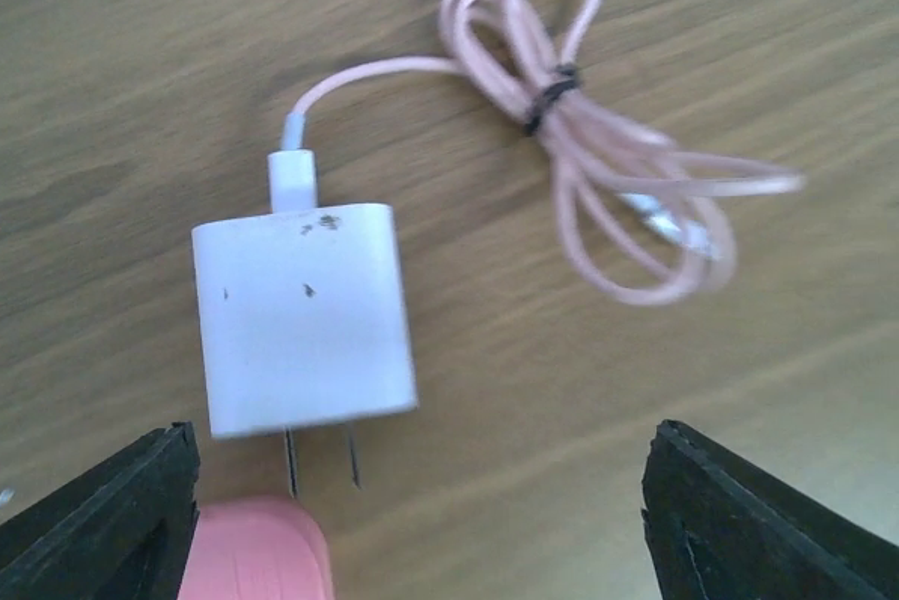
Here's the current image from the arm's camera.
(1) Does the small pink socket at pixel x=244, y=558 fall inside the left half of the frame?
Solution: yes
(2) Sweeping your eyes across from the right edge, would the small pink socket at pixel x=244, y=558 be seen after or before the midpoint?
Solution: after
